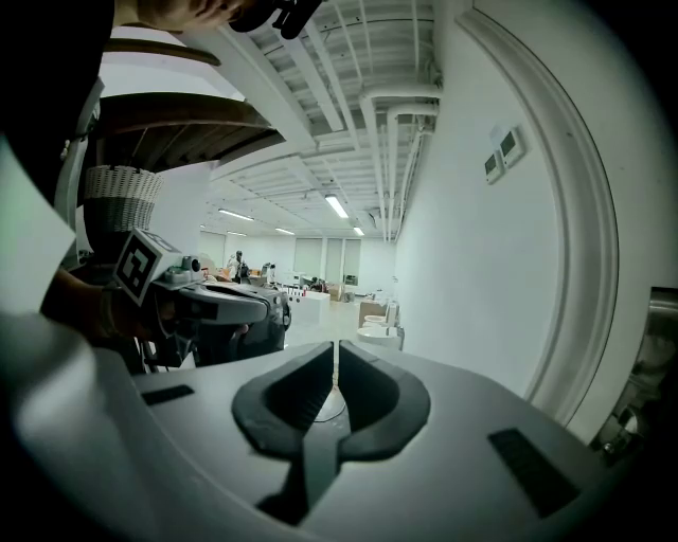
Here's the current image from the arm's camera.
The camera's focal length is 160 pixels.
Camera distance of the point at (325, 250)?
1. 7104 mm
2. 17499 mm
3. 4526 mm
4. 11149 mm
3.
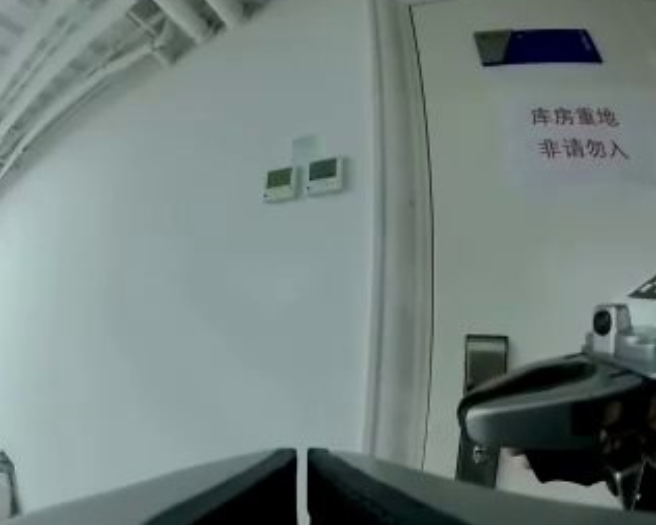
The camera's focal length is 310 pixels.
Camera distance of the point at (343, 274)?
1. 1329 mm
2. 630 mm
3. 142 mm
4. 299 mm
2.
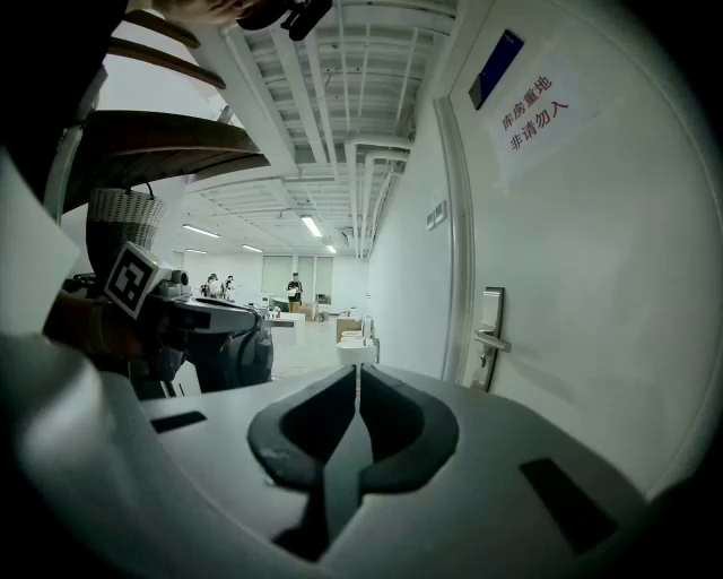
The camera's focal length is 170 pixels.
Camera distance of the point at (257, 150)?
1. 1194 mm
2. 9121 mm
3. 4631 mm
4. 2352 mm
1.
